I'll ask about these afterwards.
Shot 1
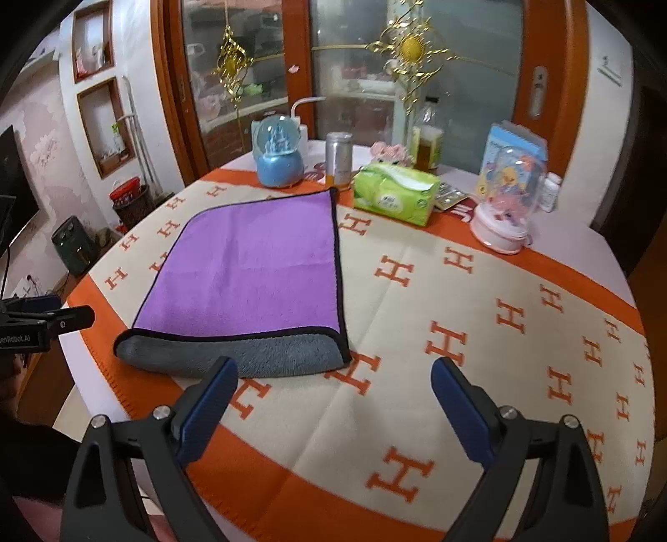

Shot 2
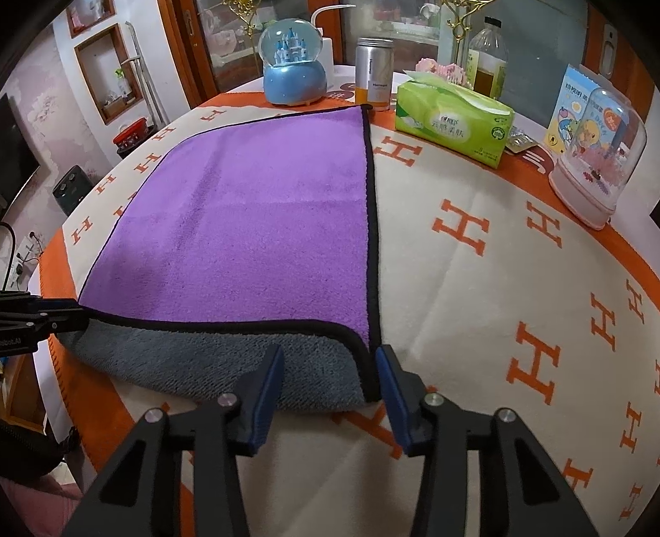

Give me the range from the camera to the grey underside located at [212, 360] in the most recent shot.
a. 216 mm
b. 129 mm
b
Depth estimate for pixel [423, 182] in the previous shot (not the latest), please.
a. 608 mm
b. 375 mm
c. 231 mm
b
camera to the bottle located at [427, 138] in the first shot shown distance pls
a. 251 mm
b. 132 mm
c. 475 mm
c
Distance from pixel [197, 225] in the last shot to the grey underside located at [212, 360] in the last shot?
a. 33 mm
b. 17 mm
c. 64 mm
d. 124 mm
d
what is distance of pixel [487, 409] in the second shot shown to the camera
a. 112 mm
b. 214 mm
a
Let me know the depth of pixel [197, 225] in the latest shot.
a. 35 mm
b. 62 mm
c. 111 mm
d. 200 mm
d
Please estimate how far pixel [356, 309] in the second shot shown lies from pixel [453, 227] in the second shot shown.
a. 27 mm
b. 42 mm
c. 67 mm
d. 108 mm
d
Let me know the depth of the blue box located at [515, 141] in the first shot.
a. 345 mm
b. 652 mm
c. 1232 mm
a
